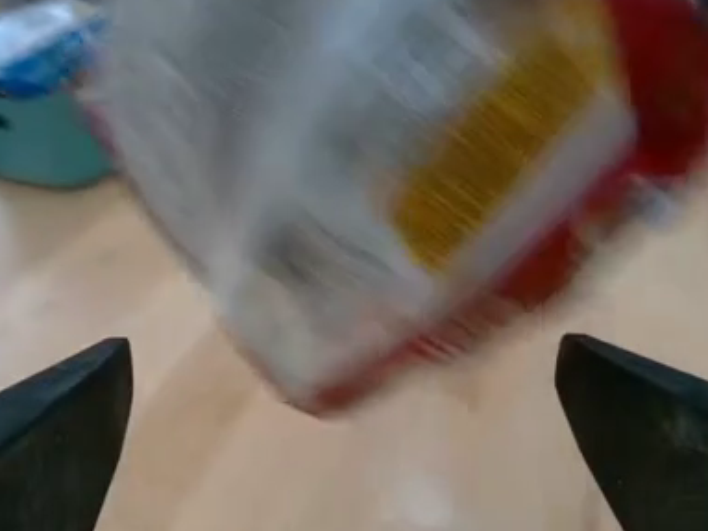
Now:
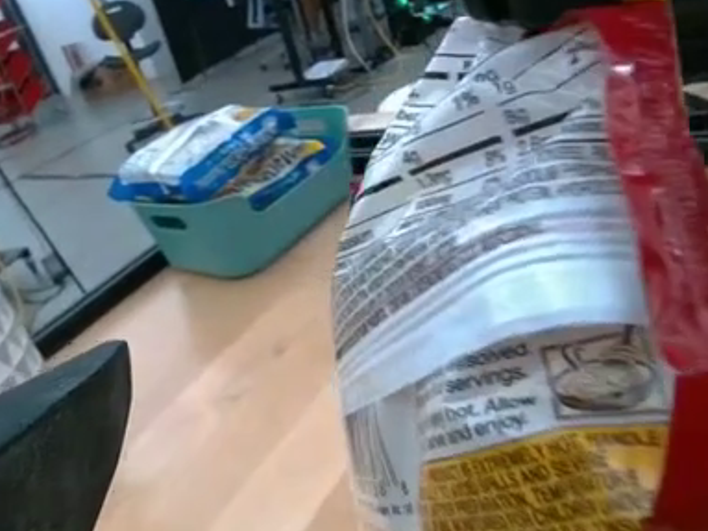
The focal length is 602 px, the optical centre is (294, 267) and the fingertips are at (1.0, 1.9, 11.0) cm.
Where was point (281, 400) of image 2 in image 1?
[105, 307]
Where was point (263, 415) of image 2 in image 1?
[85, 322]
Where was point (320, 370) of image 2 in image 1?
[151, 277]
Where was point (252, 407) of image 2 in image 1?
[73, 316]
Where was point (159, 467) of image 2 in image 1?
out of view
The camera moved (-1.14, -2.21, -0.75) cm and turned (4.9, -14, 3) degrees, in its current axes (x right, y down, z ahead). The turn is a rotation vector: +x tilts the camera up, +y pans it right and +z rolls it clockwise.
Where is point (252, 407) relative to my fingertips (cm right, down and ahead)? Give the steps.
In image 1: (73, 316)
Lens distortion: small
Without the rotation = (73, 316) rotated by (-4.9, 14, -3) degrees = (232, 372)
Parallax in y = 372 - 407 = -35 px
Pixels from centre = 372 - 267 = 105 px
Depth = (focal length × move down - pixels from centre × move ahead) / parallax = (602 × (-2.21) - 105 × (-0.75)) / (-35) = (-1330.42 - (-78.75)) / (-35) = -1251.67 / (-35) = 35.8 cm
Right of the camera = (x - centre x) × depth / focal length = (252 - 294) × 35.8 / 602 = -2.5 cm
Down from the camera = (y - centre y) × depth / focal length = (407 - 267) × 35.8 / 602 = 8.3 cm
Offset = (right, down, depth) - fingertips = (-2.5, 8.3, 35.8) - (1.0, 1.9, 11.0) = (-3.5, 6.4, 24.8) cm
Between the fingers? no
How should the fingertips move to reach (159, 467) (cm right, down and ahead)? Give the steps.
In image 1: out of view, so can't triangulate
Depth ≈ 34.1 cm
Right of the camera = (x - centre x) × depth / focal length = (159 - 294) × 34.1 / 602 = -7.6 cm
Down from the camera = (y - centre y) × depth / focal length = (467 - 267) × 34.1 / 602 = 11.3 cm
Offset = (right, down, depth) - fingertips = (-7.6, 11.3, 34.1) - (1.0, 1.9, 11.0) = (-8.6, 9.4, 23.1) cm
Between the fingers? no
